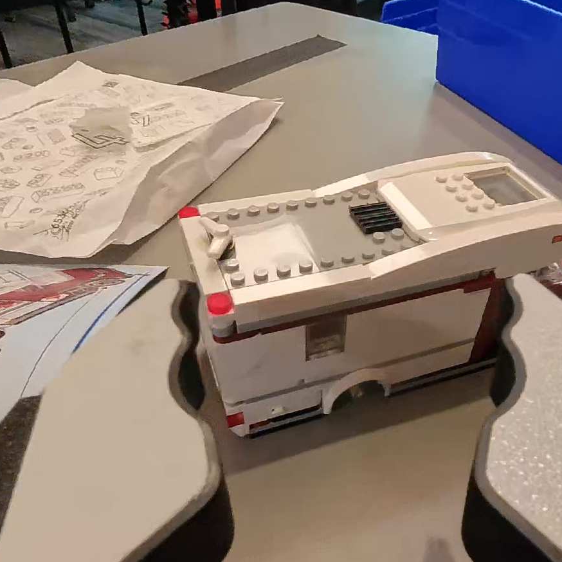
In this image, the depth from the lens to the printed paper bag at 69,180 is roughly 358 mm.
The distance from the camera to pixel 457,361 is 225 mm.
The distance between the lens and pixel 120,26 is 3663 mm.
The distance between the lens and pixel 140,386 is 92 mm.
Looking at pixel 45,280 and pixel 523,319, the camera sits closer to pixel 523,319.
